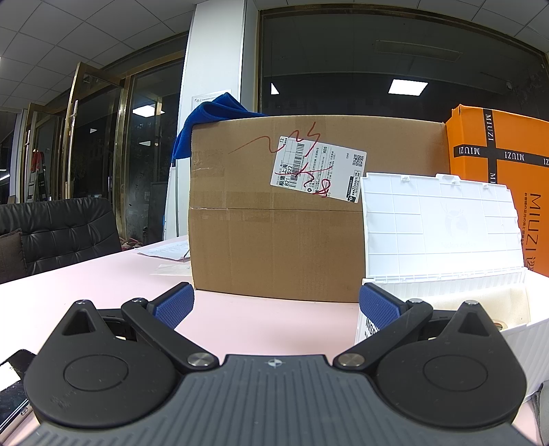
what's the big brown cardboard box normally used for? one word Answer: Packaging
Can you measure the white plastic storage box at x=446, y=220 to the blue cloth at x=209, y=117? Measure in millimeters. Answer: around 357 millimetres
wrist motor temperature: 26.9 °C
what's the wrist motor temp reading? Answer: The wrist motor is at 26.9 °C.
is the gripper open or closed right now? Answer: It's open, with its two blue-tipped fingers well apart.
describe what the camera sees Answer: A black gripper with blue fingertips faces a pale pink table holding a large brown cardboard box, an open white box and an orange box, with dark glass windows and doors behind.
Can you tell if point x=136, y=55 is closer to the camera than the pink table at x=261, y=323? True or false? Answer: false
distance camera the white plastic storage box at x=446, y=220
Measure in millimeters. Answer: around 213 millimetres
